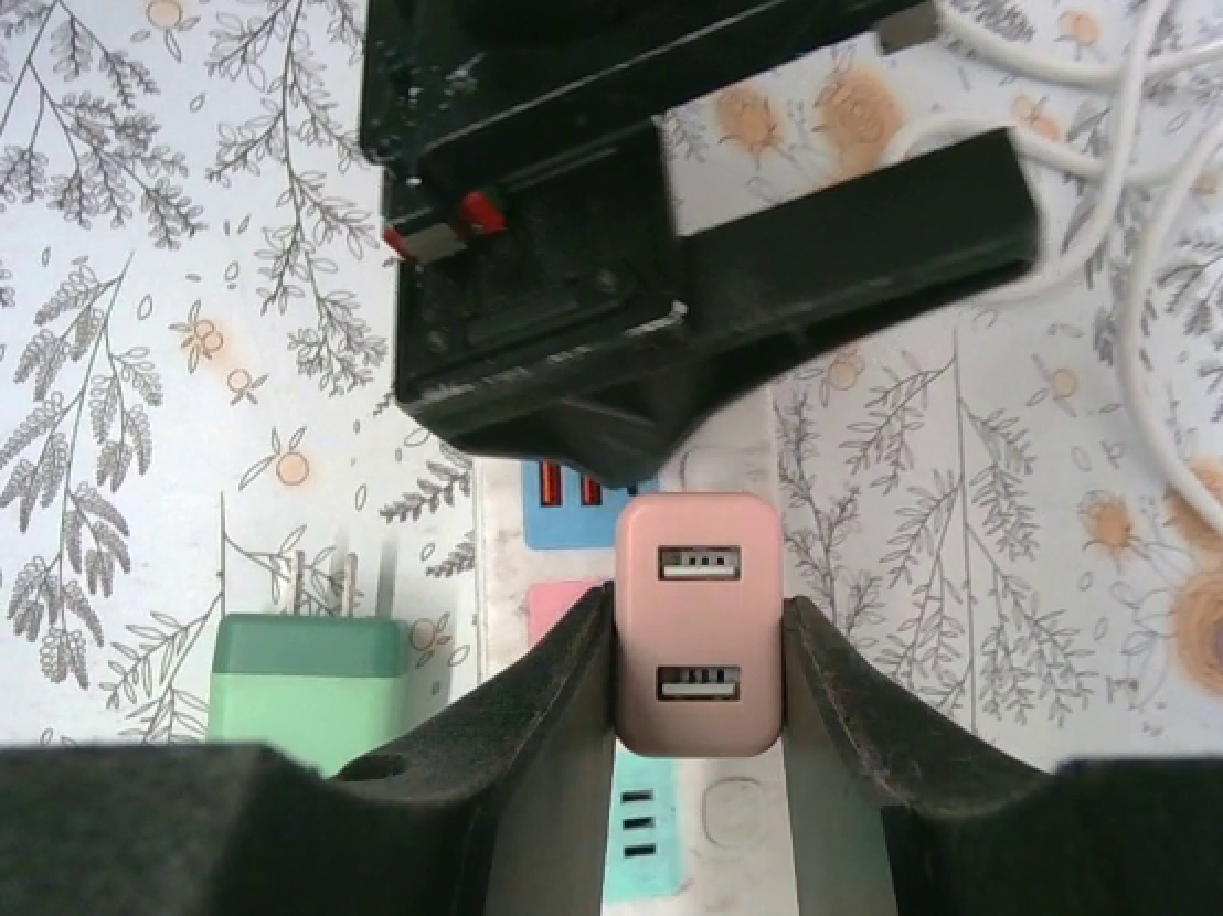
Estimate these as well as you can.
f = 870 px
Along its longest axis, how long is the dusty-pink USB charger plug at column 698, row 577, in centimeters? 3.9 cm
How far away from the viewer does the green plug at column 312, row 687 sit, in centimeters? 20.0 cm
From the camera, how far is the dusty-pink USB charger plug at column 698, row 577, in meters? 0.130 m
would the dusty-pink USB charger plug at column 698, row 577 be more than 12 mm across yes
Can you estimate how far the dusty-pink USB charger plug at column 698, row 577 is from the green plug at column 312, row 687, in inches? 4.7 in
